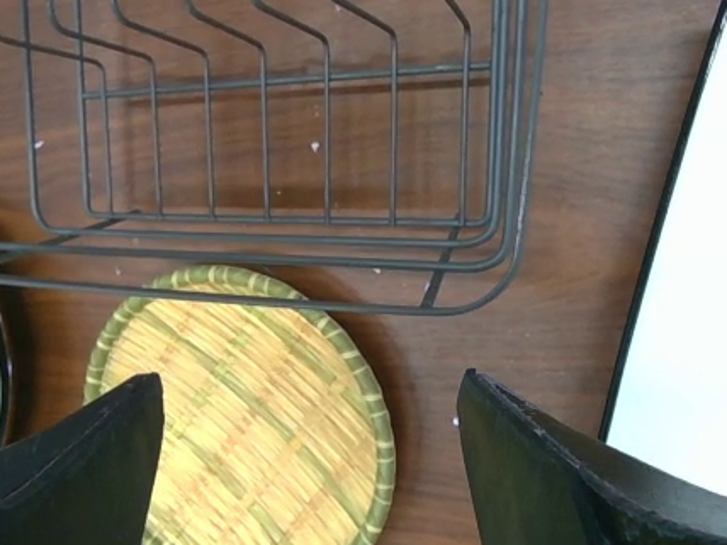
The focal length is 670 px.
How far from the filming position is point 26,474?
8.3 centimetres

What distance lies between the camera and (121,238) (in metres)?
0.365

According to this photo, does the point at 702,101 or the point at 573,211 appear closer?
the point at 702,101

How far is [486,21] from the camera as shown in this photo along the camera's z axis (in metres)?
0.291

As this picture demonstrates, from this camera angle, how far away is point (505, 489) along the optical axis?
0.112 meters

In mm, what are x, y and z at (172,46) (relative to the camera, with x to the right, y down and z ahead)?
(-98, -115, 340)

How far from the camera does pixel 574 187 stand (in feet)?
0.941

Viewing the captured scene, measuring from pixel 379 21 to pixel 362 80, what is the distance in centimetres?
2.6

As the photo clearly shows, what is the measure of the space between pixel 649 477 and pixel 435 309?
0.716ft

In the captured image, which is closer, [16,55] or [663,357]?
[663,357]

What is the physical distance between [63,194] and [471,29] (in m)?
0.239

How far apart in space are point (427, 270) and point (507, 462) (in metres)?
0.202

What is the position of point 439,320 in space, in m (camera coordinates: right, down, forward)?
(0.035, 0.022, 0.312)

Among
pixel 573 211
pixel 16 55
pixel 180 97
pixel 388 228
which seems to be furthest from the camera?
pixel 16 55

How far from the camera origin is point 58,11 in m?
0.360

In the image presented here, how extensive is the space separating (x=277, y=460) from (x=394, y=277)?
11.4 cm

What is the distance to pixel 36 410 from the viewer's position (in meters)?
0.401

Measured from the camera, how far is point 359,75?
1.013 ft

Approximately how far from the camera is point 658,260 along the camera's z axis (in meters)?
0.247

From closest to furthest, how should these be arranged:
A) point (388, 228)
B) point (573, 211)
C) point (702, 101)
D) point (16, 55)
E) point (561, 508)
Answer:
1. point (561, 508)
2. point (702, 101)
3. point (573, 211)
4. point (388, 228)
5. point (16, 55)

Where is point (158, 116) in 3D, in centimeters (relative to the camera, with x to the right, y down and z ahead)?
(-10.8, -8.2, 34.7)

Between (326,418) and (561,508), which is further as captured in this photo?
(326,418)

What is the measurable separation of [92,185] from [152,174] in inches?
1.63
